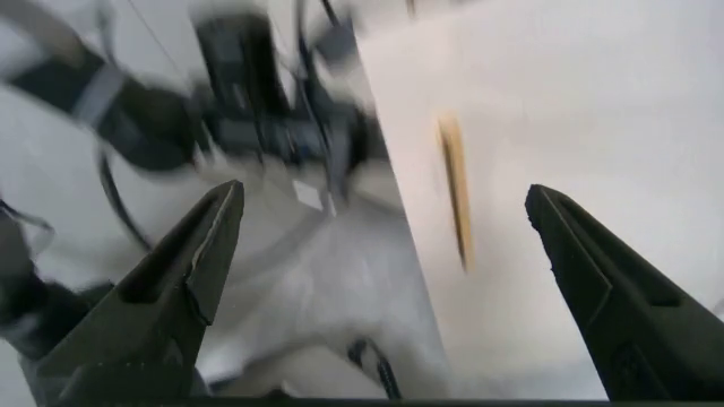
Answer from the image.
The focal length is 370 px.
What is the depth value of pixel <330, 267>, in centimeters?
101.2
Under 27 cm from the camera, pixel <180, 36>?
no
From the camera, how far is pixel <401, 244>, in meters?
0.982
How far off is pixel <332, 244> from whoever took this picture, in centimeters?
105.1
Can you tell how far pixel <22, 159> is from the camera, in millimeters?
556
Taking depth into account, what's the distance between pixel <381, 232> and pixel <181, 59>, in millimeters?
629
